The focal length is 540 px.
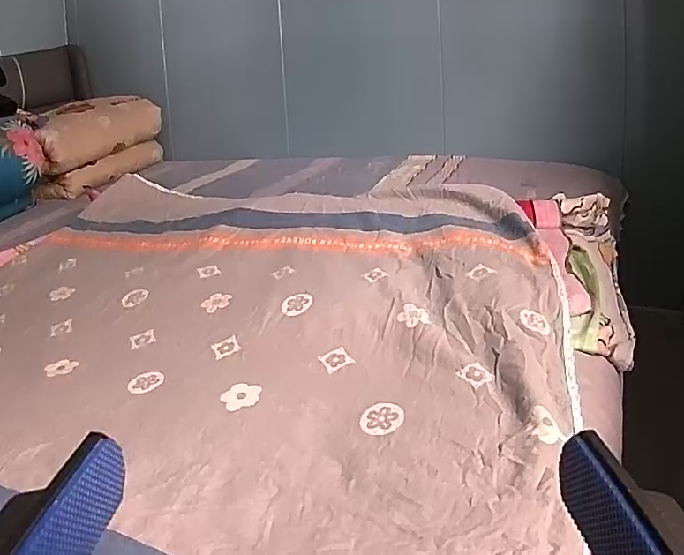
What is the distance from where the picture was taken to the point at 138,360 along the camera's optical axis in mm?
660

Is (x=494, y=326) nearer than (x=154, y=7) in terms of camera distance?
Yes

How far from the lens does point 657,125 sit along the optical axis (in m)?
1.42

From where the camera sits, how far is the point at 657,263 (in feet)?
5.14

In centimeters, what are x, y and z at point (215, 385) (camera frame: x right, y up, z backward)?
(-14.3, -12.1, -59.5)

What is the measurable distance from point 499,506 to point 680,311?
5.092ft

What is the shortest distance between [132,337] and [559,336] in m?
0.56

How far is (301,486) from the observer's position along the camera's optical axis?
1.439ft

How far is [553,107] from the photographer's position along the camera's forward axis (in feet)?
5.08

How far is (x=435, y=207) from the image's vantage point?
3.209 ft

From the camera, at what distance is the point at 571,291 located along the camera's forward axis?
27.05 inches

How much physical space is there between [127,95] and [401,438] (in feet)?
7.45

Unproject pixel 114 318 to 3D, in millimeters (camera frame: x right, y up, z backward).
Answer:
(-344, -61, -769)

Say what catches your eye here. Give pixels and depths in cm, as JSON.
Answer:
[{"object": "crumpled floral cloth", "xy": [593, 282], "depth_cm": 73.4}]

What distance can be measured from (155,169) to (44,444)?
1724mm

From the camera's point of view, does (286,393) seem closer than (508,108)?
Yes

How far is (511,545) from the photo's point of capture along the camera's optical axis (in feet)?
1.13

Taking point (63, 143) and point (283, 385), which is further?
point (63, 143)
